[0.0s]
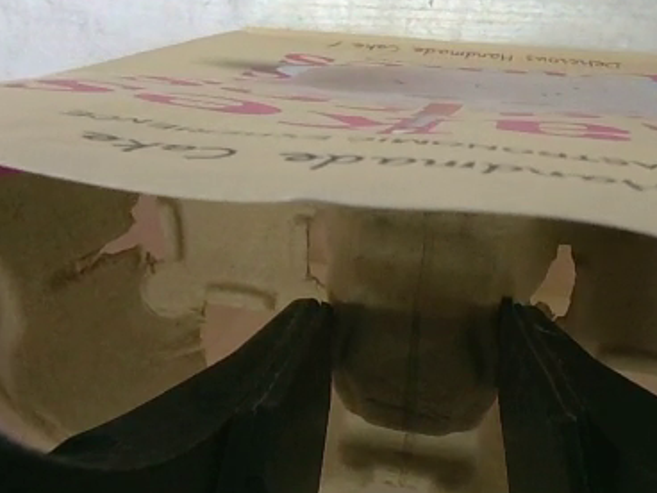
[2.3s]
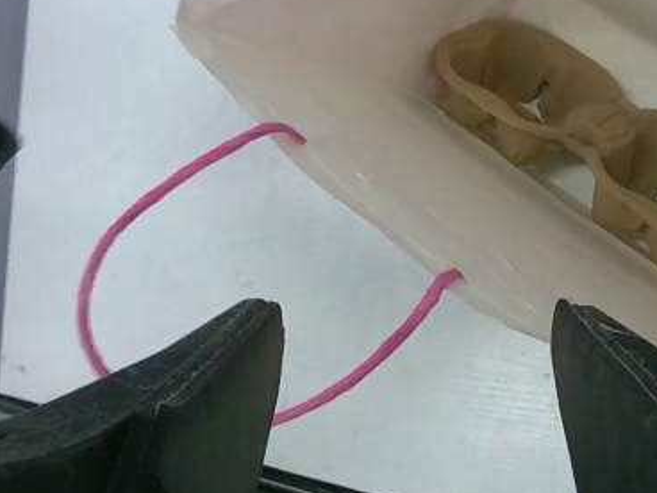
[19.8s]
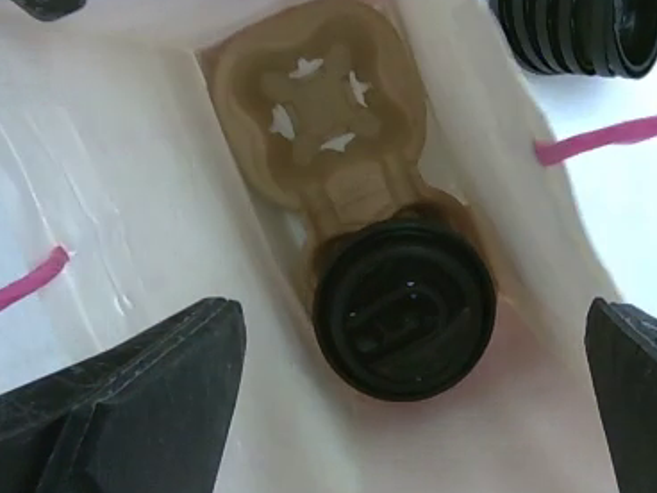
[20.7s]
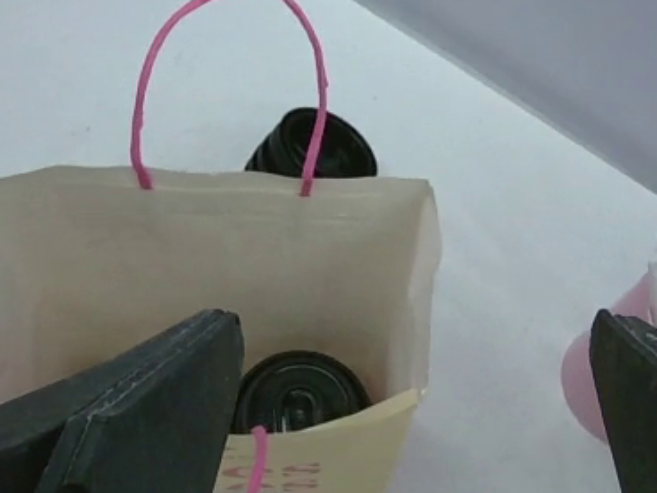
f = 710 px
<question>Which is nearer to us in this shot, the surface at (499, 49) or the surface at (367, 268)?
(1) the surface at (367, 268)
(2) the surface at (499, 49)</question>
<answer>1</answer>
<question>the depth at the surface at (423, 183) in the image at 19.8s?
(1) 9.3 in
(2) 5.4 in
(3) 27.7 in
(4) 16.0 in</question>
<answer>4</answer>
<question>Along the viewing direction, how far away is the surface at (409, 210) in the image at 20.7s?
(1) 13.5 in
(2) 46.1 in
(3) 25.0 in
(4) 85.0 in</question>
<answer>1</answer>
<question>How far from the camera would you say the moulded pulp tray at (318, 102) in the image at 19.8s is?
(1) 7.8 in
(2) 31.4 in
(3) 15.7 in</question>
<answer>3</answer>
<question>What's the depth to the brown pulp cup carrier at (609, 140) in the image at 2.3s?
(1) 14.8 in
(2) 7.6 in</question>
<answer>1</answer>
